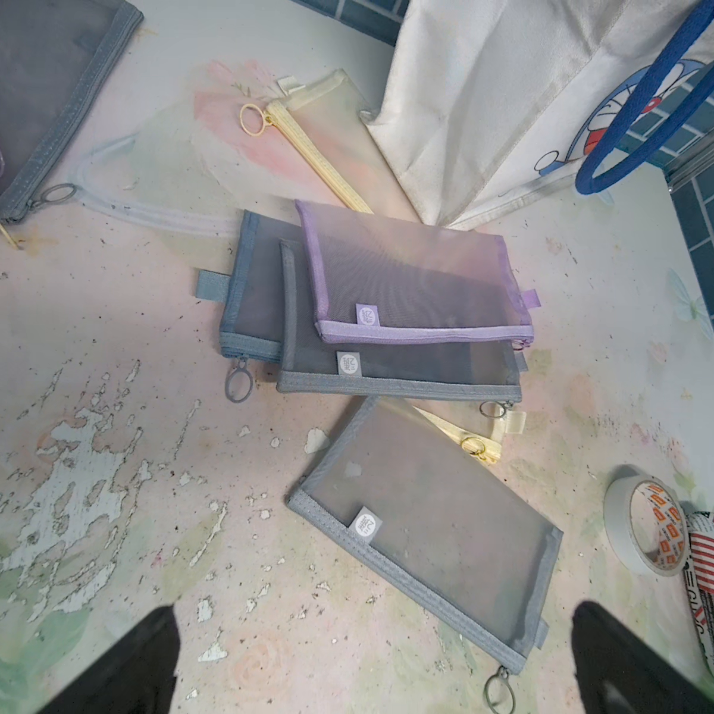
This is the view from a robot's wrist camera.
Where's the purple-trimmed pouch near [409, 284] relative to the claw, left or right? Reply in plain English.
The lateral correction needed for the purple-trimmed pouch near [409, 284] is to the right.
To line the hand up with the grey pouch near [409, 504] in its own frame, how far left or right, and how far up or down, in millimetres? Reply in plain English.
Aligning the claw with the grey pouch near [409, 504] in gripper coordinates takes 27 millimetres to the right and 141 millimetres down.
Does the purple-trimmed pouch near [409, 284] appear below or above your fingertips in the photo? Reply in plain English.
The purple-trimmed pouch near [409, 284] appears above the fingertips in the photo.
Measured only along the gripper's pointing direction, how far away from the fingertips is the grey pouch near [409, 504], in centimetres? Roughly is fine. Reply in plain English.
Depth-wise, along the approach, the grey pouch near [409, 504] lies in front of the fingers by 19 centimetres.
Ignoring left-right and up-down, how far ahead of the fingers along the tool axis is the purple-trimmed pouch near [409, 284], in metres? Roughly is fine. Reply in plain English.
Measured along the approach axis, the fingertips are short of the purple-trimmed pouch near [409, 284] by 0.30 metres.
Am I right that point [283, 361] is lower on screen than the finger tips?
No.
